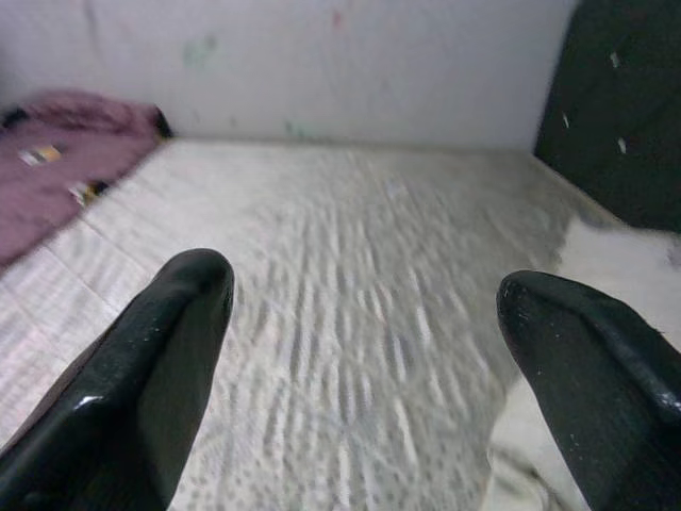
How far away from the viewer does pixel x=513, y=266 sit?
32.2 in from the camera.
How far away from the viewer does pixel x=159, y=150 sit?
49.3 in from the camera.
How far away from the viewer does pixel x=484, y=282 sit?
30.2 in from the camera.
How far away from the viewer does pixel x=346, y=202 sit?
39.9 in from the camera.
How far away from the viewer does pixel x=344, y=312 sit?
26.4 in from the camera.
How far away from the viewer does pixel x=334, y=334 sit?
24.6 in from the camera.
